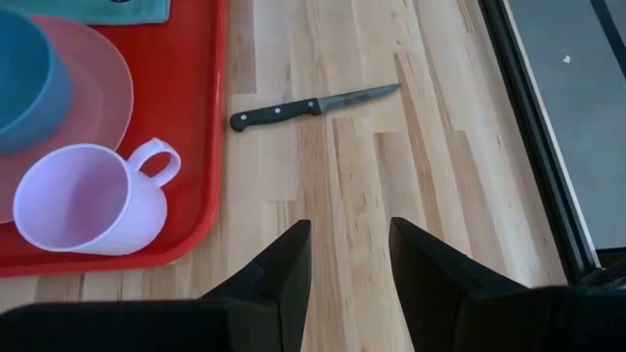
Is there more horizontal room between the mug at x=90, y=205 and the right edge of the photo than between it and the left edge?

yes

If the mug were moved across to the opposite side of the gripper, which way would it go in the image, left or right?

right

